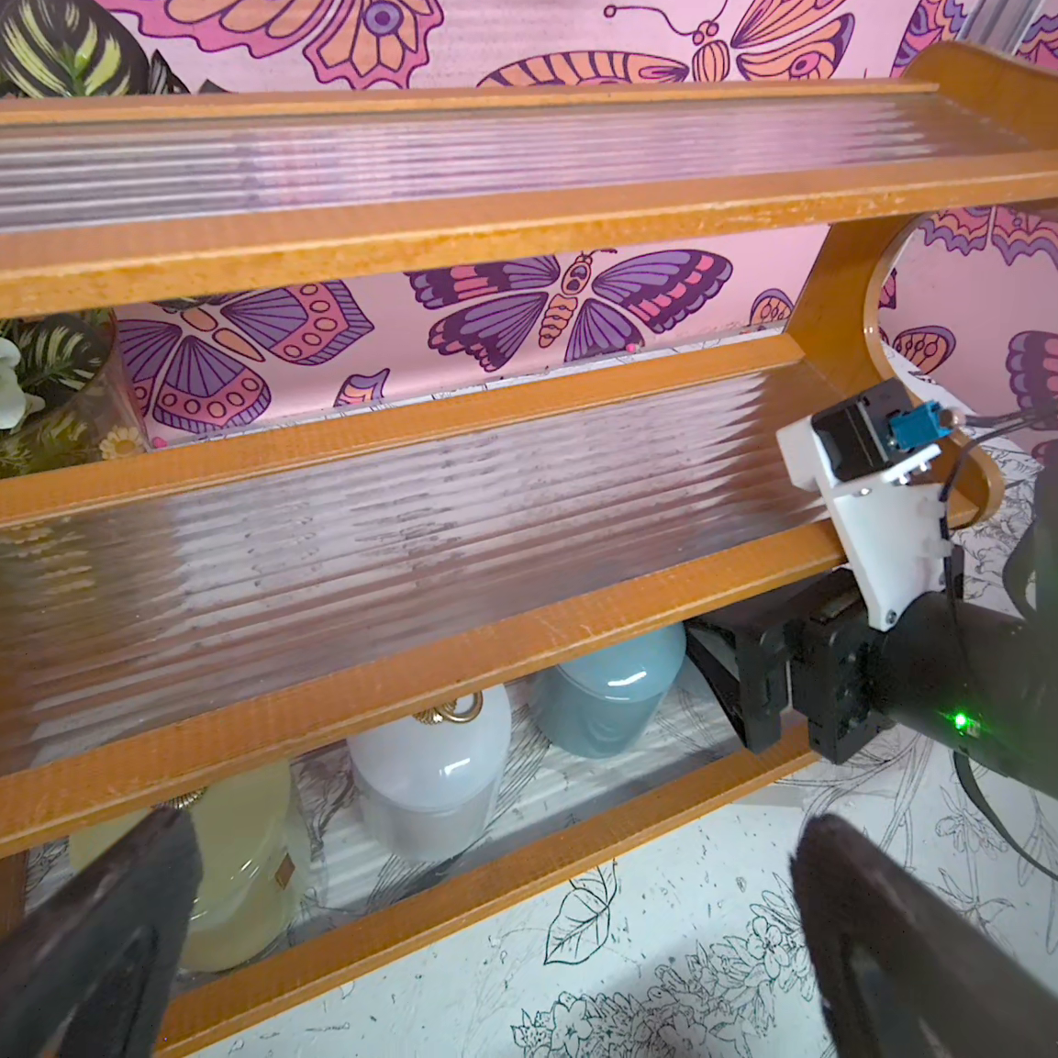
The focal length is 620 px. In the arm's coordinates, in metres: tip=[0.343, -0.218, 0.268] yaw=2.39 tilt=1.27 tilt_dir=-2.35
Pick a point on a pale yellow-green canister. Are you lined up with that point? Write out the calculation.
Pale yellow-green canister: at (243, 873)
Spot straight below the gripper: (463, 990)
Error right in the image ≈ -0.079 m
Error up in the image ≈ 0.039 m
Image right, in the arm's axes = (cos(yaw), sin(yaw)) = (cos(2.39), sin(2.39)) = (-0.731, 0.683)
Image up, in the arm's axes = (-sin(yaw), cos(yaw)) = (-0.683, -0.731)
Move = error right × image right + error up × image up = -0.079 × (-0.731, 0.683) + 0.039 × (-0.683, -0.731) = (0.031, -0.082) m
Goal = tip + move = (0.343, -0.218) + (0.031, -0.082) = (0.374, -0.300) m
Length of the move = √(0.031² + (-0.082)²) = 0.088 m
Lined up (within 0.02 m)? 0.088 ≥ 0.02, so no
